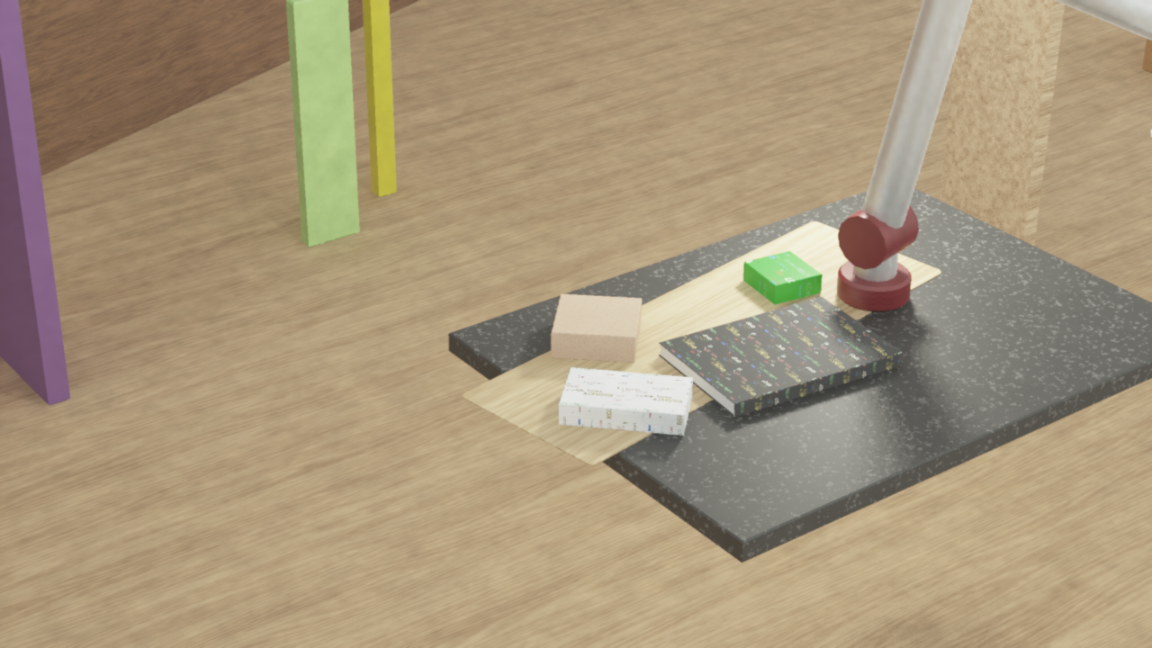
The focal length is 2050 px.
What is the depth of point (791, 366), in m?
2.413
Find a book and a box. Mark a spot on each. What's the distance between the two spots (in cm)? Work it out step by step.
Book: at (779, 355), depth ≈ 243.6 cm
Box: at (597, 328), depth ≈ 245.6 cm
Offset across the image ≈ 21.9 cm
Depth offset = 245.6 - 243.6 = 2.0 cm
Total distance = sqrt(offset across the image^2 + depth offset^2) = sqrt(21.9^2 + 2.0^2) = 22.0 cm
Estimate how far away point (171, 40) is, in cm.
501.2
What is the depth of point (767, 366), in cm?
241.3
